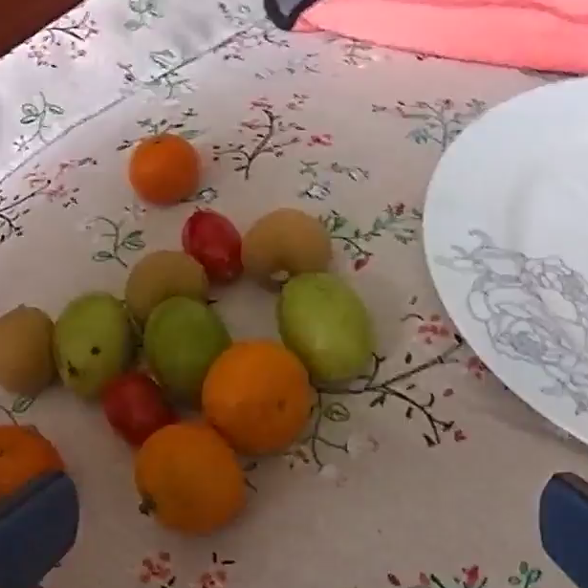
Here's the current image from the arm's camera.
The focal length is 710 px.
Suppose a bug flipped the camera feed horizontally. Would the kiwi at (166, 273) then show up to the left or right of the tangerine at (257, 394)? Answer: right
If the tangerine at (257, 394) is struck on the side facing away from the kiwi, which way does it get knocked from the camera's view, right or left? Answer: left
